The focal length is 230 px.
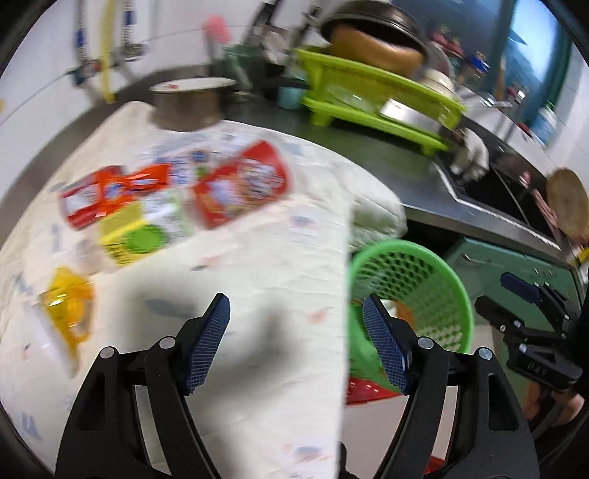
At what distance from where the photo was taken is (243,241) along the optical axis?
10.10 inches

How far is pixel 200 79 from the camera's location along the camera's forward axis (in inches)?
16.59

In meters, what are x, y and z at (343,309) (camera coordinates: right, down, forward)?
(0.050, 0.075, 0.229)

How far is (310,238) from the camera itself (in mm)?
271

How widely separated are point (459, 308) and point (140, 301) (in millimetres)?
500

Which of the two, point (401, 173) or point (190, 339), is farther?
point (401, 173)

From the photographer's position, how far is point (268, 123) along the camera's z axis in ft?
1.51

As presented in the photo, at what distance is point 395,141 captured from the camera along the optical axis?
512 mm

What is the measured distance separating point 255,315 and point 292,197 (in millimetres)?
168

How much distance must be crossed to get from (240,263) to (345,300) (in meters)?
0.12

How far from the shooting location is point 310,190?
31.9 cm

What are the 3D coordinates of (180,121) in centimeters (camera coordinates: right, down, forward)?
(-23.6, -23.8, 37.3)

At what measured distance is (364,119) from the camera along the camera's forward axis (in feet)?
1.45

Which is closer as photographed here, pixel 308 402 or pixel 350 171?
pixel 308 402

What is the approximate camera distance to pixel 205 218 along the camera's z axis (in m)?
0.23

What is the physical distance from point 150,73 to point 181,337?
0.68m
